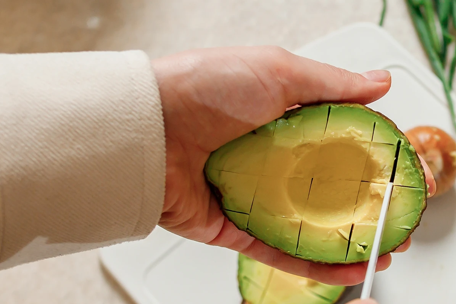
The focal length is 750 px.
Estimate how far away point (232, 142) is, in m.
0.37
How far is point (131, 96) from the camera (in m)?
0.34
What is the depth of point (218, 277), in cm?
48.7
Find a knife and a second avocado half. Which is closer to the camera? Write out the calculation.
Knife: pixel (378, 232), depth ≈ 34.0 cm
Second avocado half: pixel (282, 298), depth ≈ 43.8 cm
Comparison: 34.0 < 43.8
Answer: knife
